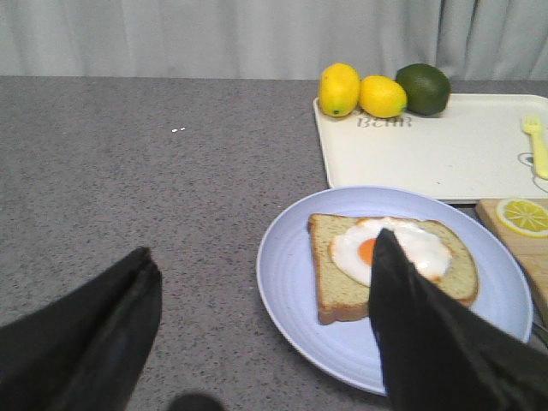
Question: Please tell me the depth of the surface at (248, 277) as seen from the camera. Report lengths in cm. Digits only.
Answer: 38.6

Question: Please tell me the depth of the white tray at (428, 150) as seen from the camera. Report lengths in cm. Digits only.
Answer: 56.2

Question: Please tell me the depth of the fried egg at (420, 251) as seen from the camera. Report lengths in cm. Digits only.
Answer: 36.9

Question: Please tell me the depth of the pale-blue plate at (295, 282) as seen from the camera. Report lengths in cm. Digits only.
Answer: 37.3

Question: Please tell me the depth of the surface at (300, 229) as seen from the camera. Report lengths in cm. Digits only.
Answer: 41.6

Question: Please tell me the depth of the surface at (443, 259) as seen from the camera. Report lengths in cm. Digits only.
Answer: 36.2

